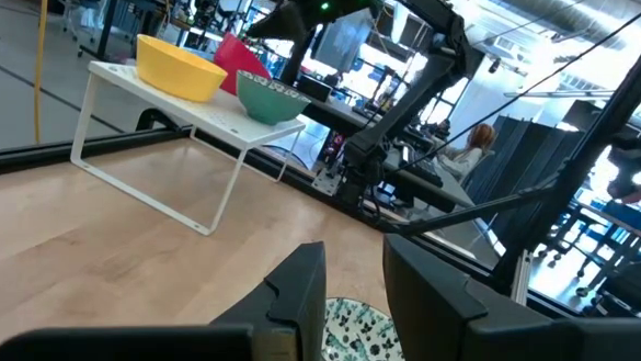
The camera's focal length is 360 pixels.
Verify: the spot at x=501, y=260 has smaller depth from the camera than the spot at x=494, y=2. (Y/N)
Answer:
Y
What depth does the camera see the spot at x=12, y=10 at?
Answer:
379.0 cm
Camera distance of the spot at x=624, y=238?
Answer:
302.8 cm
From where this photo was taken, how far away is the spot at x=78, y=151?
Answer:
45.9 cm
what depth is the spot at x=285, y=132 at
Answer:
55.8 cm
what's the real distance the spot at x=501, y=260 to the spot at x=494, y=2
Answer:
388.3 cm
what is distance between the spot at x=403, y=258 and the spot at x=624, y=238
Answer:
394.4 cm
